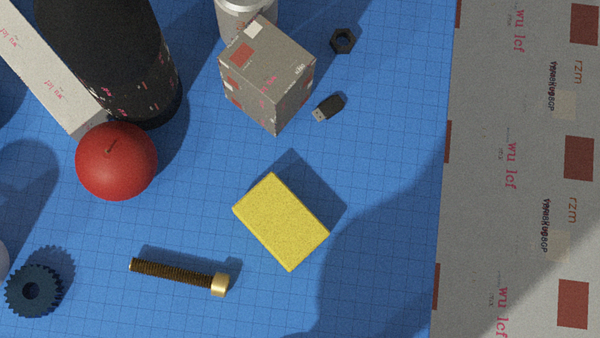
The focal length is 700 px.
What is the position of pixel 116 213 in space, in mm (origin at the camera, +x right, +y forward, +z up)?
(-197, 747, -48)

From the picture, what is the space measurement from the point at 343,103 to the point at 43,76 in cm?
32.3

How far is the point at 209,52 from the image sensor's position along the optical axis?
2.583 ft

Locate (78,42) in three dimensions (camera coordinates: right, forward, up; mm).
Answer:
(-169, 529, 96)

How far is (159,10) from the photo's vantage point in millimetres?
795

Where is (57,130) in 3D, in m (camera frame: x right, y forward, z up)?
(-0.266, 0.763, 0.042)

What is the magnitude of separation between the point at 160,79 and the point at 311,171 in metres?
0.199

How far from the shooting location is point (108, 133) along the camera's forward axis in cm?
69.0

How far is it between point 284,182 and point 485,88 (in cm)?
109.4

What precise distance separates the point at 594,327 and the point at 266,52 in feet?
4.217

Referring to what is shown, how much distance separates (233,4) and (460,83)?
45.32 inches

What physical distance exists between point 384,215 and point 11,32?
44.6 centimetres

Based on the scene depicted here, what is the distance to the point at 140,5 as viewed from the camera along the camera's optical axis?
544mm

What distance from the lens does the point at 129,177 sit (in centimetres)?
68.9

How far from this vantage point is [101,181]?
2.246ft

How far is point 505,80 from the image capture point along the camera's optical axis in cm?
173.1

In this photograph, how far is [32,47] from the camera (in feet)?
2.427

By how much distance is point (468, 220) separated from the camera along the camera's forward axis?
65.27 inches
